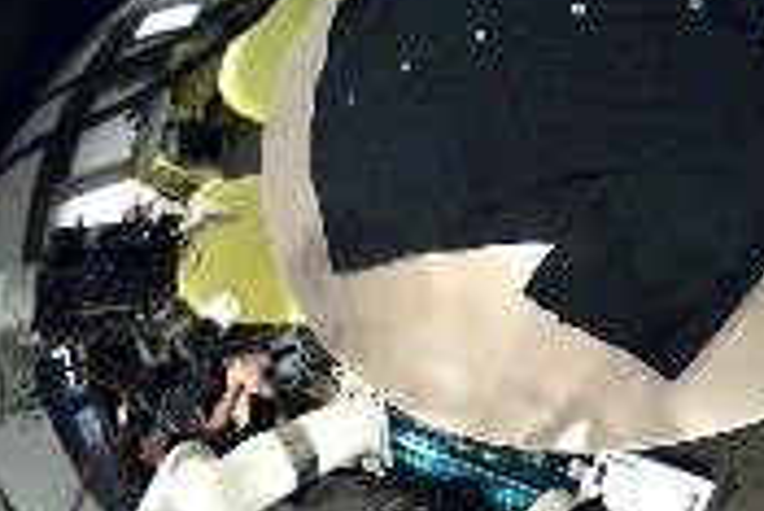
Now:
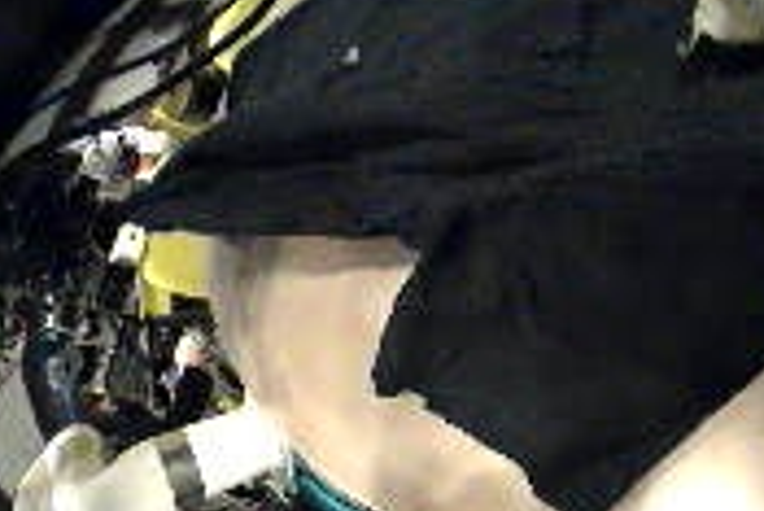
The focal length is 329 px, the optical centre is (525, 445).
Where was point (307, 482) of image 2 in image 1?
[402, 452]
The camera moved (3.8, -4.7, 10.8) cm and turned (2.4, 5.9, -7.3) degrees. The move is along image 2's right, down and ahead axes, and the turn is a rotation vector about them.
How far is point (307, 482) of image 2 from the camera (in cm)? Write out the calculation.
Match in image 1: (402, 452)
Lens distortion: too large to triangulate
Estimated depth ≈ 39.7 cm
